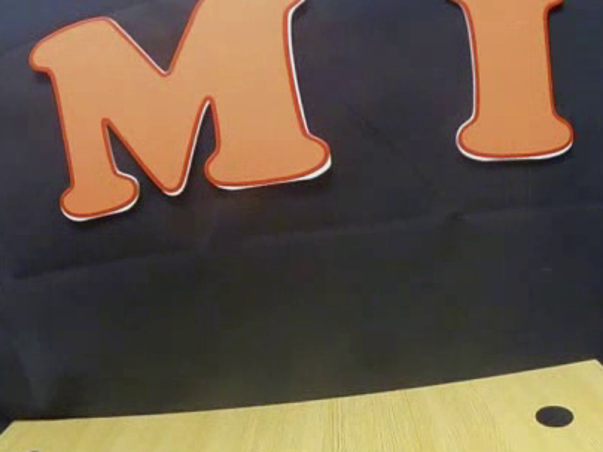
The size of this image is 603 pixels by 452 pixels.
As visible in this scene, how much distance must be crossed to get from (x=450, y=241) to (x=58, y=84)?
561mm

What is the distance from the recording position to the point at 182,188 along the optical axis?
23.19 inches

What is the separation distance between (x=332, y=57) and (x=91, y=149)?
318 mm

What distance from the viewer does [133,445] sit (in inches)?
24.54

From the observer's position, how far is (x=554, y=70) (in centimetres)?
52.2

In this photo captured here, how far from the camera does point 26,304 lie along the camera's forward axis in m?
0.650

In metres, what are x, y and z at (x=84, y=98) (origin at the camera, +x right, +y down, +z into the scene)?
(-0.272, -0.197, 0.547)

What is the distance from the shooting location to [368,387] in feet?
2.230

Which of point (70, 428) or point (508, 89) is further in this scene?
point (70, 428)

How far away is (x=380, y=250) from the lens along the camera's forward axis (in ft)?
2.001

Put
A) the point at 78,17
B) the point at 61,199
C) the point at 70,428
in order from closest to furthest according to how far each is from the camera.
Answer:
the point at 78,17, the point at 61,199, the point at 70,428

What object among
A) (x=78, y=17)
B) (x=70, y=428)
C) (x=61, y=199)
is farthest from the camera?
(x=70, y=428)

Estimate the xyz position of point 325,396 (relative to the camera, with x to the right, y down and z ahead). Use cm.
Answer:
(3.5, 29.4, 68.8)

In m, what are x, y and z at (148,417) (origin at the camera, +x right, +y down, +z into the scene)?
(-0.263, 0.346, 0.707)

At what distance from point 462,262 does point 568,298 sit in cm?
18.6

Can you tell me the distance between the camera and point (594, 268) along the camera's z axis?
601mm

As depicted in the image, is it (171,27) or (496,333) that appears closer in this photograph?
(171,27)

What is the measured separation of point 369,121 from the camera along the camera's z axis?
0.557 m

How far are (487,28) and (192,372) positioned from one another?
67.8cm

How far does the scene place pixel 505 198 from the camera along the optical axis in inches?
22.85

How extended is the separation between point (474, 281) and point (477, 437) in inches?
9.40

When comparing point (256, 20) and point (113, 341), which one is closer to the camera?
point (256, 20)

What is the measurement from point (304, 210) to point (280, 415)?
34.7 cm
